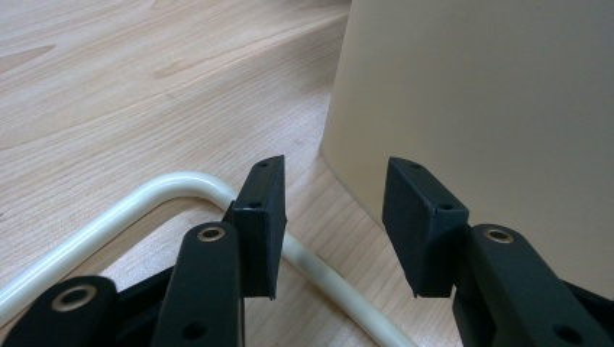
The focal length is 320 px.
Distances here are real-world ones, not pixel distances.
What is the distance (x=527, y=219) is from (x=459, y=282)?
3.7cm

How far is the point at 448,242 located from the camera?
0.247 ft

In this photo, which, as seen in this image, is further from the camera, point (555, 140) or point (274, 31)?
point (274, 31)

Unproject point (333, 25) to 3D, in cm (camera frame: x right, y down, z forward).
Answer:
(2.0, -10.9, 22.8)

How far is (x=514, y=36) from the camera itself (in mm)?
84

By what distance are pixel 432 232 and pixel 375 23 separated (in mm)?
77

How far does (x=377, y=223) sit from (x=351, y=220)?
13mm

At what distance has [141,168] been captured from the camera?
157 mm

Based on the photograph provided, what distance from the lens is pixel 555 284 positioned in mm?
56

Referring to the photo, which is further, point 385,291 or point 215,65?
point 215,65

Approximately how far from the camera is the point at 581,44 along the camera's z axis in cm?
7.6

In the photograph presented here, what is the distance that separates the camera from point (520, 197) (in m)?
0.10

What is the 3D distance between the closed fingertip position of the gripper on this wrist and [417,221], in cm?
3.8

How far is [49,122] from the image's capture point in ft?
0.53

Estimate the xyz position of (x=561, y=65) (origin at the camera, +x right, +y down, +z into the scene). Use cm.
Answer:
(6.5, -2.8, 8.0)

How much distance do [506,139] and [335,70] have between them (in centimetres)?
13.1

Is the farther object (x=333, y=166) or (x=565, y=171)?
(x=333, y=166)

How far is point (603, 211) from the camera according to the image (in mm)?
89

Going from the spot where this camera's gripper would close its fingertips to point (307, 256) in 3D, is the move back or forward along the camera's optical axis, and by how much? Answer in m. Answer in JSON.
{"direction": "forward", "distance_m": 0.026}

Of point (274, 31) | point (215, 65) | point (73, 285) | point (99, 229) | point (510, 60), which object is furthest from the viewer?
point (274, 31)

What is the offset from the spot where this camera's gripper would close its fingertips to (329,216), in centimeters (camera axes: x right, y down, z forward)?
(0.2, 1.4, 4.5)

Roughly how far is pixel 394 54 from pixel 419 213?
2.44 inches

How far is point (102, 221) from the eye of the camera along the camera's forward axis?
136 mm

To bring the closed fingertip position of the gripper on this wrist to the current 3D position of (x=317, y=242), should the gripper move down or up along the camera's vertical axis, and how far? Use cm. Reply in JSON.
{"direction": "down", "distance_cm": 2.5}

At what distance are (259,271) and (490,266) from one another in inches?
2.00

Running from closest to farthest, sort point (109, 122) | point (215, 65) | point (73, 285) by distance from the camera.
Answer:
point (73, 285), point (109, 122), point (215, 65)

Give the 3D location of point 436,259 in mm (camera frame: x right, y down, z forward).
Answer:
(32, 21, 77)
